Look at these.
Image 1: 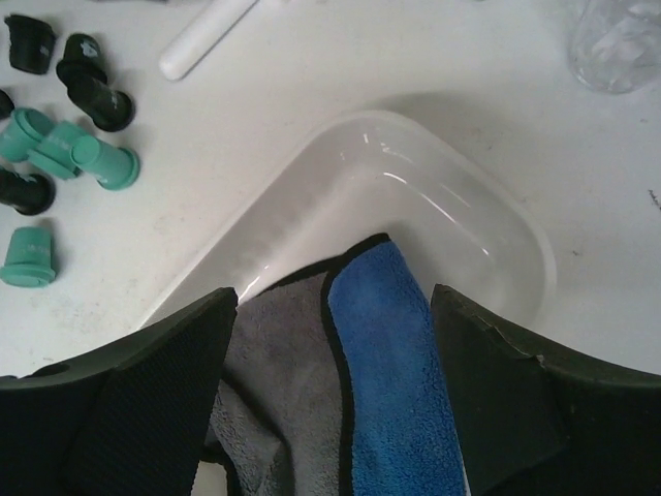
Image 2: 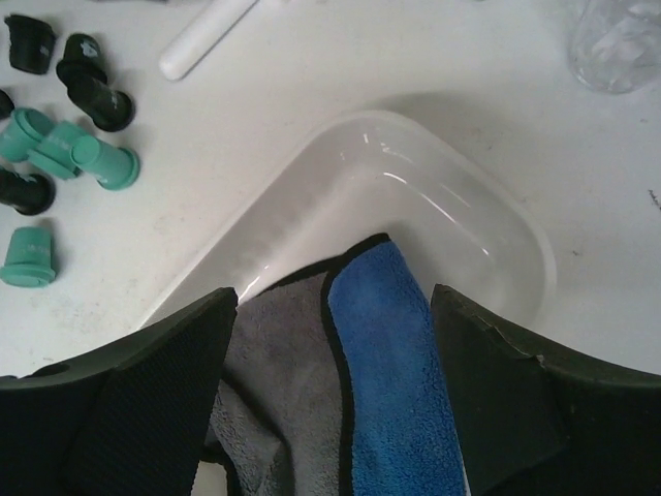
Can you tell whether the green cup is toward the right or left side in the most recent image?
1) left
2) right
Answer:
1
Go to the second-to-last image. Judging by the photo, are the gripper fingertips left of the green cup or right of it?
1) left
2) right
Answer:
2
